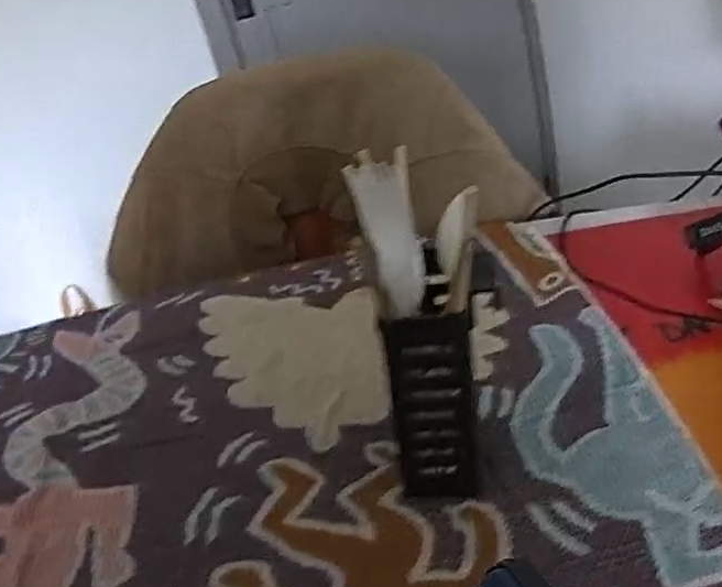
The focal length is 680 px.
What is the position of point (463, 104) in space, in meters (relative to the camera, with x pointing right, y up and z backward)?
(0.126, 0.219, -0.767)

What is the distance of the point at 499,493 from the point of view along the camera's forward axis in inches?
14.97

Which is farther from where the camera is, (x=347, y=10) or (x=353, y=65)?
(x=347, y=10)

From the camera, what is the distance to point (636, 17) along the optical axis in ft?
3.95

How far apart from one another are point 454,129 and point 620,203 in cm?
94.6

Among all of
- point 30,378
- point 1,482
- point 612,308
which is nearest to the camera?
point 1,482

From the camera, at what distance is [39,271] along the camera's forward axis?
6.323 feet

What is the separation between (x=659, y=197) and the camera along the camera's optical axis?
52.48 inches

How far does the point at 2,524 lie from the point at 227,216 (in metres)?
0.54

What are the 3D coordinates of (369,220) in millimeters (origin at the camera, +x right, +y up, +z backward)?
(5, 35, -329)

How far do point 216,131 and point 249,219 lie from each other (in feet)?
0.41

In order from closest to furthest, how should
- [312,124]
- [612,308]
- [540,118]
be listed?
[612,308] → [312,124] → [540,118]

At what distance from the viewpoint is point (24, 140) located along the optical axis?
1.73 meters

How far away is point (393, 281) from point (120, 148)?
1650 mm

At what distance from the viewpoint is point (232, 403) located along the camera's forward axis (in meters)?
0.50

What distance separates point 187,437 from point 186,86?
147.6cm

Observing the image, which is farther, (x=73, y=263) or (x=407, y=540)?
(x=73, y=263)

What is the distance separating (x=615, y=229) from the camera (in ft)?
2.13

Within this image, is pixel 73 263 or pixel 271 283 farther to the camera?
pixel 73 263

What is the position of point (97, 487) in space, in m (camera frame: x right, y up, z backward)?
(-0.181, -0.135, -0.432)

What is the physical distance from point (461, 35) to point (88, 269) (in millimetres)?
1299

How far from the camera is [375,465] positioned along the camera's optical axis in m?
0.42

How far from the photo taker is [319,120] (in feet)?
2.74
